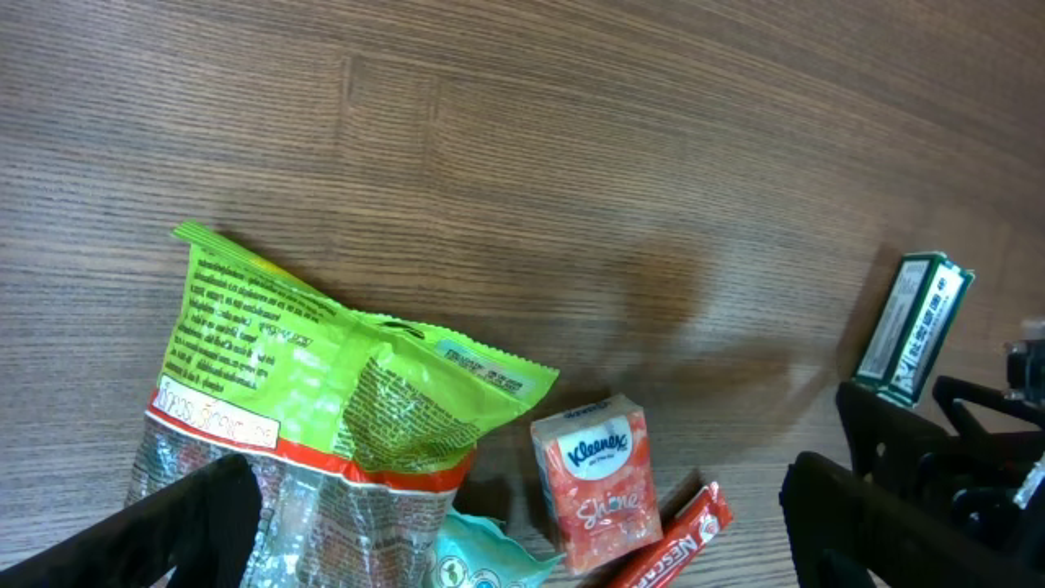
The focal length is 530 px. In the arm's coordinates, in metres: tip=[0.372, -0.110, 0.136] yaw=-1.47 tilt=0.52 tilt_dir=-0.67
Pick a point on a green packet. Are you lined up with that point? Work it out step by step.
Green packet: pixel (329, 386)
Going straight down, the gripper lands at: (412, 360)
Error right in the picture ~ -0.029 m
Error up in the picture ~ -0.006 m
Picture right, in the arm's axes = (cos(yaw), sin(yaw)) = (cos(-1.47), sin(-1.47)) = (0.101, -0.995)
Picture up, in the arm's axes = (-sin(yaw), cos(yaw)) = (0.995, 0.101)
Move = error right * picture right + error up * picture up = -0.029 * (0.101, -0.995) + (-0.006) * (0.995, 0.101) = (-0.009, 0.028) m
Target = tip + move = (0.372, -0.110) + (-0.009, 0.028) = (0.363, -0.082) m
Distance to move = sqrt((-0.009)**2 + 0.028**2) = 0.029 m
Lined up (within 0.02 m)? 0.029 >= 0.02, so no
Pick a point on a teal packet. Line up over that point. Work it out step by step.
Teal packet: pixel (480, 561)
Going straight down, the gripper lands at: (412, 360)
Error right in the picture ~ 0.032 m
Error up in the picture ~ -0.095 m
Picture right, in the arm's axes = (cos(yaw), sin(yaw)) = (cos(-1.47), sin(-1.47)) = (0.101, -0.995)
Picture up, in the arm's axes = (-sin(yaw), cos(yaw)) = (0.995, 0.101)
Move = error right * picture right + error up * picture up = 0.032 * (0.101, -0.995) + (-0.095) * (0.995, 0.101) = (-0.091, -0.041) m
Target = tip + move = (0.372, -0.110) + (-0.091, -0.041) = (0.281, -0.151) m
Distance to move = sqrt((-0.091)**2 + (-0.041)**2) = 0.100 m
Lined up to begin with (within 0.02 m)? 0.100 >= 0.02, so no
